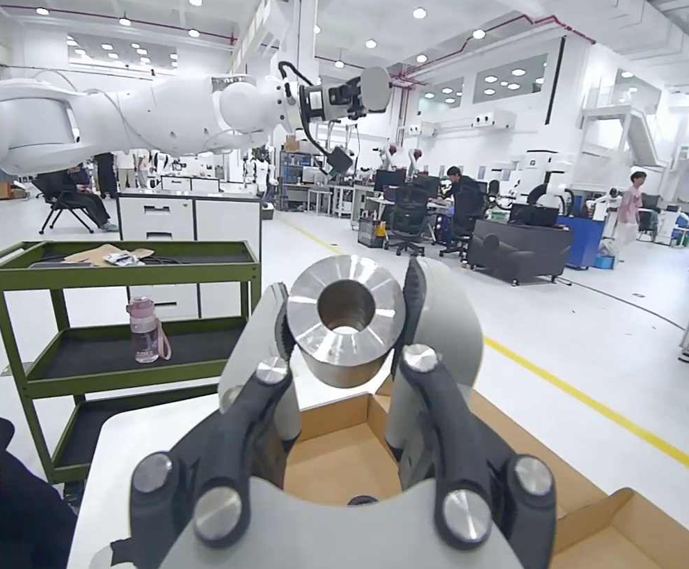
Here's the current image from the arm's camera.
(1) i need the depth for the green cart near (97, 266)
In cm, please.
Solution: Maybe 87.1 cm.
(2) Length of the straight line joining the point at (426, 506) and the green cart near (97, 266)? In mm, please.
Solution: My estimate is 1047 mm.
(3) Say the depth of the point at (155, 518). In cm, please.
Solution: I'd say 6.3 cm.
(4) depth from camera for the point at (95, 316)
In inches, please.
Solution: 86.5 in or so.
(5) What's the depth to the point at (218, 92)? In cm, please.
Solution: That's 52.7 cm.
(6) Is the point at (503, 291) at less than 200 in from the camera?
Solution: Yes.
